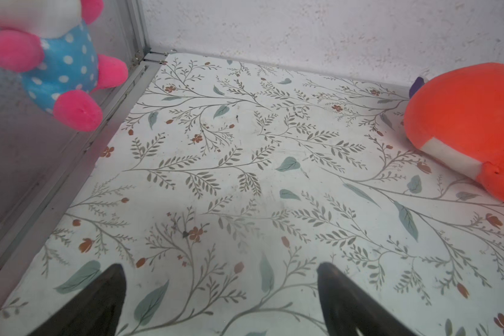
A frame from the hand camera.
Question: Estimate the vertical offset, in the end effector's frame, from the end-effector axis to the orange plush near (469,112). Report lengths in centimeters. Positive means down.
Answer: -3.6

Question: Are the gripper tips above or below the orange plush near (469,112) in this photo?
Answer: below

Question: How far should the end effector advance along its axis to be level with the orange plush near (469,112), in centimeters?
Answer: 13.1

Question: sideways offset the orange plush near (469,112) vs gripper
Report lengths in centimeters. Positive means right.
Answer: 23.3

